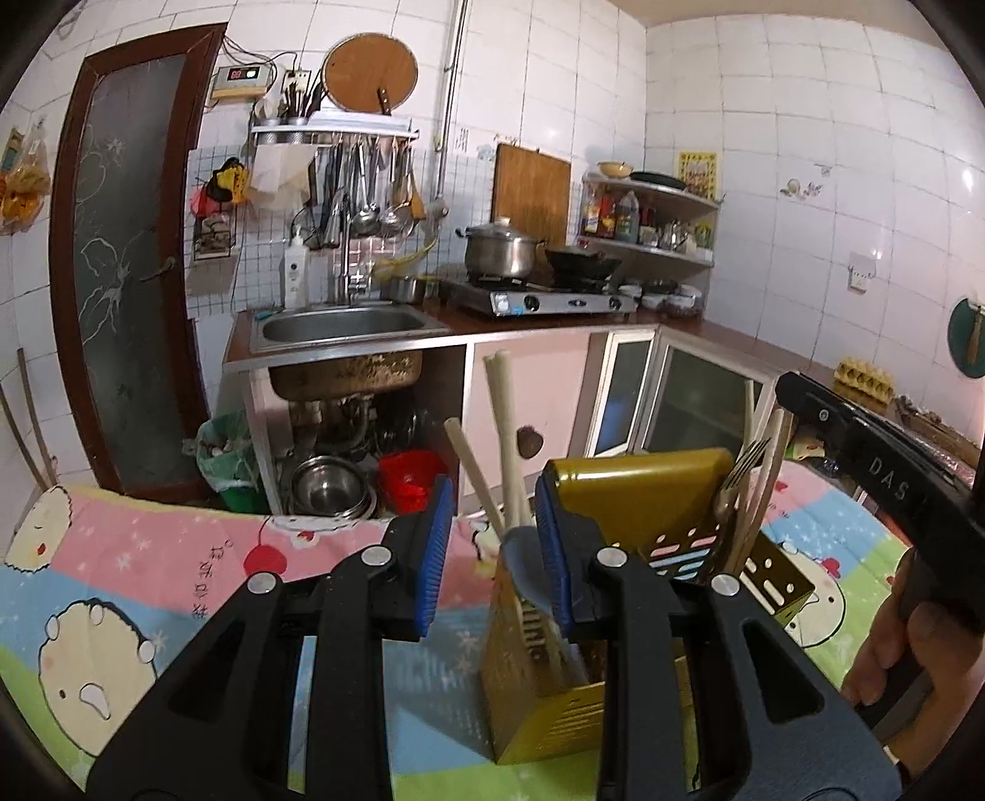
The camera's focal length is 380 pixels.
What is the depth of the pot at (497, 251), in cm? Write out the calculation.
True span ~ 23.7 cm
Opposite edges: (466, 248), (537, 248)
Span in the image = 537 - 466 = 71 px
Distance from the camera = focal length * true span / span in the image = 380 * 23.7 / 71 = 126.8 cm
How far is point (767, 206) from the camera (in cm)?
137.0
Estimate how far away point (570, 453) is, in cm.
156.4
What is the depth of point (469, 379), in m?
1.046
